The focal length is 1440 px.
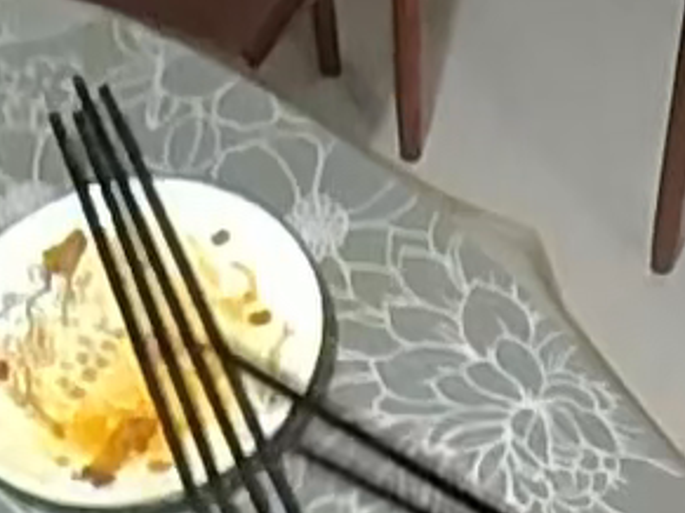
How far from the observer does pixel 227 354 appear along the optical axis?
62.0 cm

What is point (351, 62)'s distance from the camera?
1.751m

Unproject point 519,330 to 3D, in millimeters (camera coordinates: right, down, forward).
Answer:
(76, 32, 623)

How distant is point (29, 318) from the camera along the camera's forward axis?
0.643 metres

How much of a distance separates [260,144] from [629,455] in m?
0.235

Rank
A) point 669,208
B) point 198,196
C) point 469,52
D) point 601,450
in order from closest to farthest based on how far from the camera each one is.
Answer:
point 601,450 → point 198,196 → point 669,208 → point 469,52

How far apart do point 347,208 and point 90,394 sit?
0.144 metres

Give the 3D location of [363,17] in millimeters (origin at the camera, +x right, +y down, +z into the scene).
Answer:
(27, -282, 1754)

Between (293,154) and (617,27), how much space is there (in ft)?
4.076

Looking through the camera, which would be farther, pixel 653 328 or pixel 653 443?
pixel 653 328

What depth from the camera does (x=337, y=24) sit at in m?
1.732

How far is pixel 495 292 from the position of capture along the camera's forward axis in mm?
637

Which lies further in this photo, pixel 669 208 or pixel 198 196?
pixel 669 208

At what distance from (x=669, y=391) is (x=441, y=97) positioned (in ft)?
1.636

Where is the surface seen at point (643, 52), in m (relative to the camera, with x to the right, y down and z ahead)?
(0.386, -0.262, 1.845)

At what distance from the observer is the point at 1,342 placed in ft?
2.086

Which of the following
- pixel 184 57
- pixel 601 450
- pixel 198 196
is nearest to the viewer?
pixel 601 450

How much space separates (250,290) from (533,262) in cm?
12.8

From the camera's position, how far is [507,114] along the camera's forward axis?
1.797 m

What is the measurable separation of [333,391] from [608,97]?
4.229ft

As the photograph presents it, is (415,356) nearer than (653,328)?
Yes

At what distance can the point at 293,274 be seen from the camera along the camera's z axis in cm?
63.9

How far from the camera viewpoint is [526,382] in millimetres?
608
